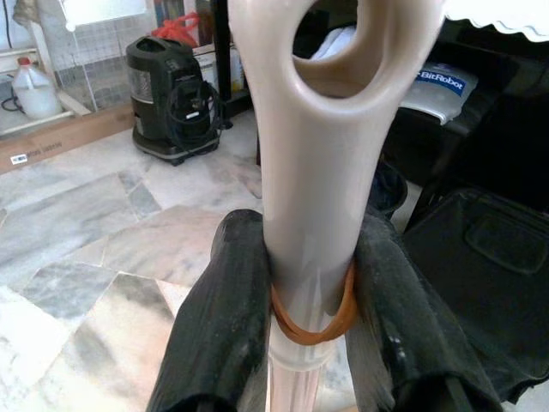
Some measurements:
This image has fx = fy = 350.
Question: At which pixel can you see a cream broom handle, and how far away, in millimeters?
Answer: (322, 196), 64 mm

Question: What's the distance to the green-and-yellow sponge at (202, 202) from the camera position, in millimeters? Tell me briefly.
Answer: I can't spot any green-and-yellow sponge.

